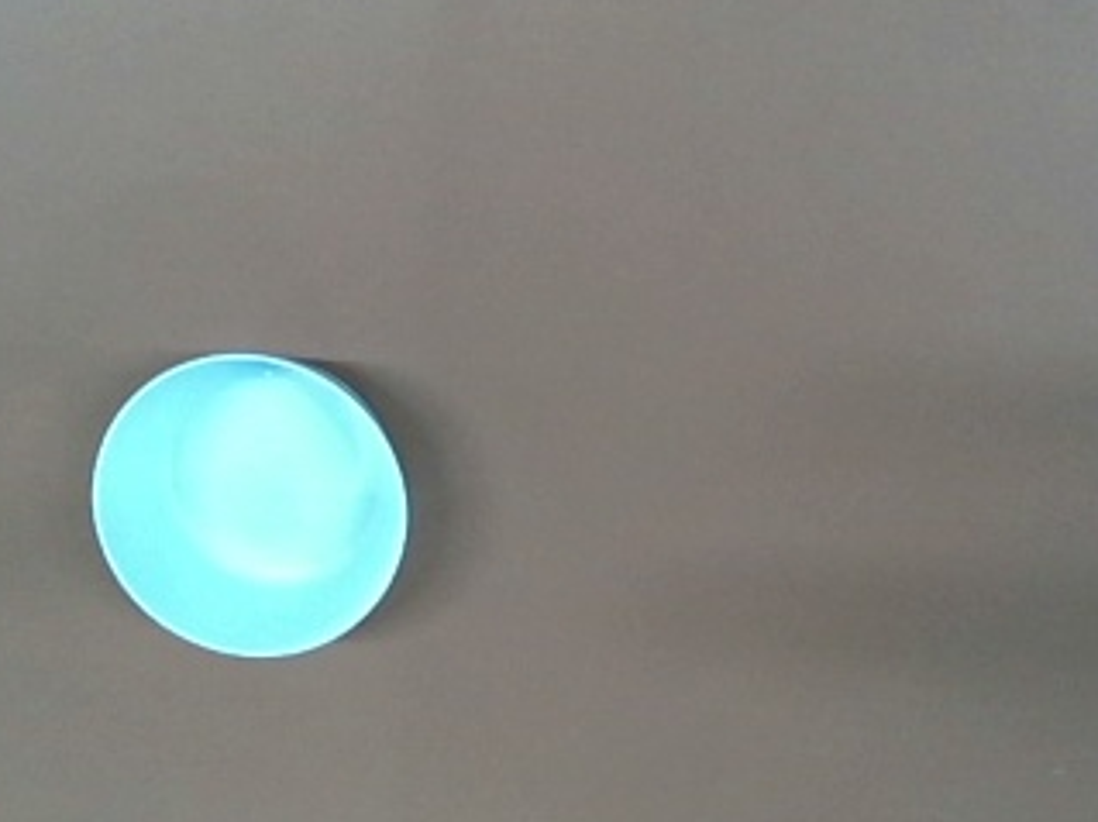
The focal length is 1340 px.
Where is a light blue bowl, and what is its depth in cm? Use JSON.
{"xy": [246, 490], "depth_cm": 53.8}
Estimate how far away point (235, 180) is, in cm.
50.9
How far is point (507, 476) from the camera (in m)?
0.532
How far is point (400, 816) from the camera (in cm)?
57.3
